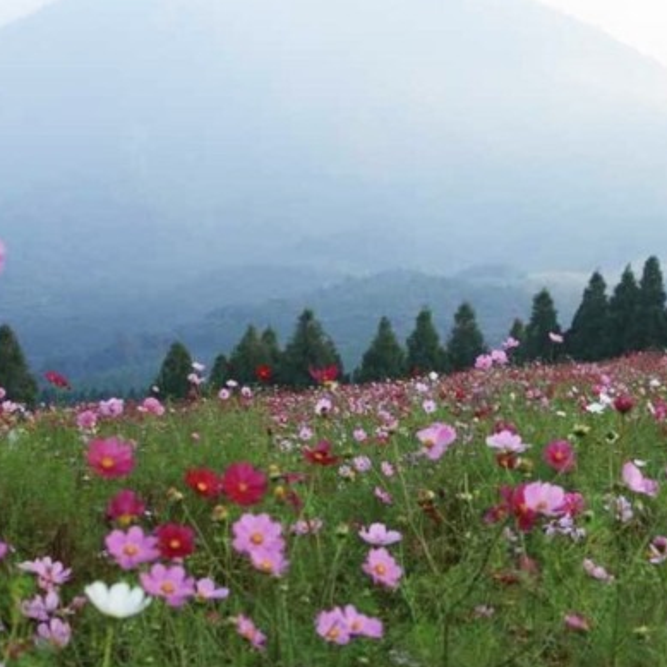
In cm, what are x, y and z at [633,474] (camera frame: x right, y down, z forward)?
(78, 36, 309)

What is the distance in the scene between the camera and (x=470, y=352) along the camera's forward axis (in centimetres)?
4030

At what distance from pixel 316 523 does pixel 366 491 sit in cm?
121

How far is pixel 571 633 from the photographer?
329 centimetres

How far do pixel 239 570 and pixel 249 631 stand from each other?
1.18 meters

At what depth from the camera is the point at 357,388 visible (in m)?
11.0

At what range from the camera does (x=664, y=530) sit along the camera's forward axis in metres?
4.21

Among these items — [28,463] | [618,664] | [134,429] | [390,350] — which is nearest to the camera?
[618,664]

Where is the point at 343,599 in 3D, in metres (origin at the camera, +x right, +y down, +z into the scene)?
(0.03, 0.81, 3.67)

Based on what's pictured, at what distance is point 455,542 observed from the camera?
14.5 ft

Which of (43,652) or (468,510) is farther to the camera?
(468,510)

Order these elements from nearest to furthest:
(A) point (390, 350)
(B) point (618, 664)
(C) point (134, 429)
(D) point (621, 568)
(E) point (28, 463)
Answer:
1. (B) point (618, 664)
2. (D) point (621, 568)
3. (E) point (28, 463)
4. (C) point (134, 429)
5. (A) point (390, 350)

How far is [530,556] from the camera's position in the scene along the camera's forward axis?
411 cm

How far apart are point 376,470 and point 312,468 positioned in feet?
1.16

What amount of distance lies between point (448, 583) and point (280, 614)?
63 cm

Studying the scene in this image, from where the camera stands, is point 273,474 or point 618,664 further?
point 273,474

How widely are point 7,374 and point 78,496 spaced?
1108 inches

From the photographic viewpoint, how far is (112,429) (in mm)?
6341

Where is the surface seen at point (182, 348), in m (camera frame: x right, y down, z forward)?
(-3.65, 0.37, 28.46)

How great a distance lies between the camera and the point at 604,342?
36.8 m

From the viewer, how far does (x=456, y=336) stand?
41326 mm

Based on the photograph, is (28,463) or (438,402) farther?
(438,402)

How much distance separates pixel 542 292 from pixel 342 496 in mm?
32395
